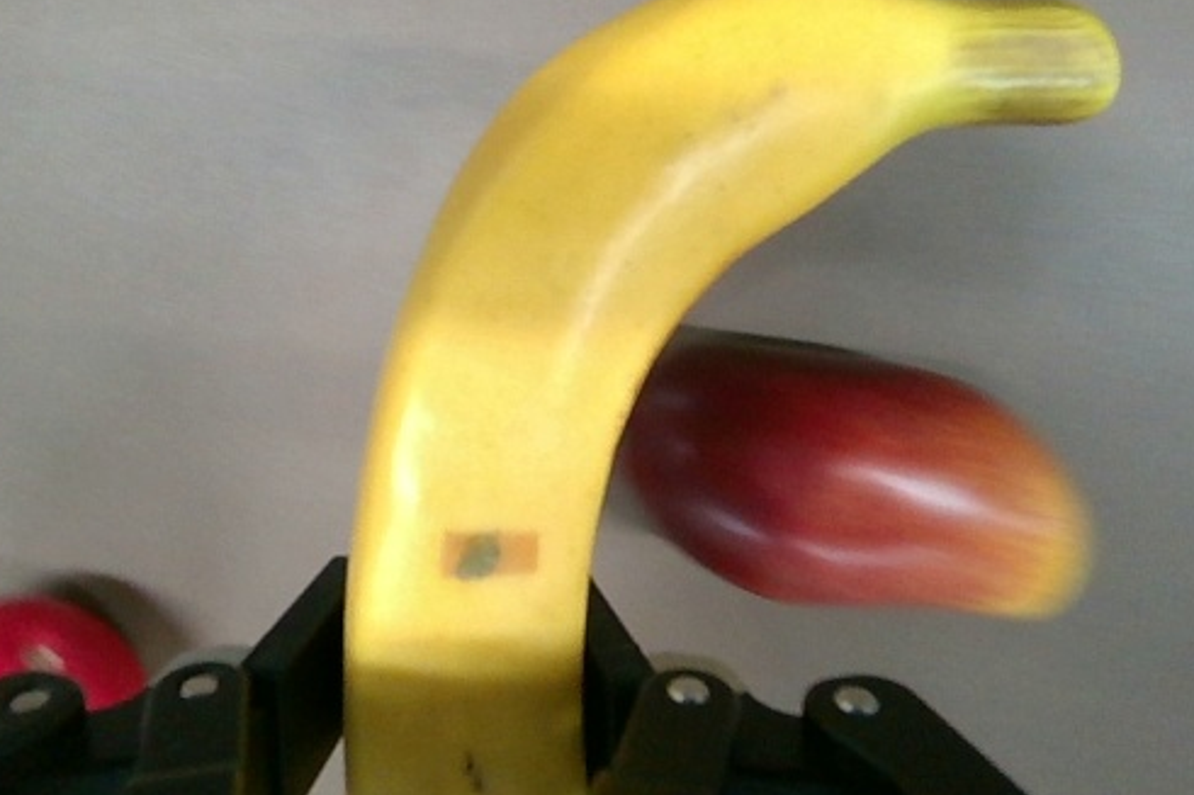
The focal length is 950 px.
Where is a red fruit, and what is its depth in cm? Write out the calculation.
Pixel: (825, 477)
Opposite edges: (838, 602), (874, 357)
Apparent span = √((874 − 838)² + (602 − 357)²) = 248 px
Actual span ≈ 6.3 cm
Depth = focal length × actual span / apparent span = 950 × 6.3 / 248 = 24.1 cm
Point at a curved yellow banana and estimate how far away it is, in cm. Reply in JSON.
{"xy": [728, 103], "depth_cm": 11.7}
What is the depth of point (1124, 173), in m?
0.26
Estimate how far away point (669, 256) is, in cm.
11.7
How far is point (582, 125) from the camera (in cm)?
11.8
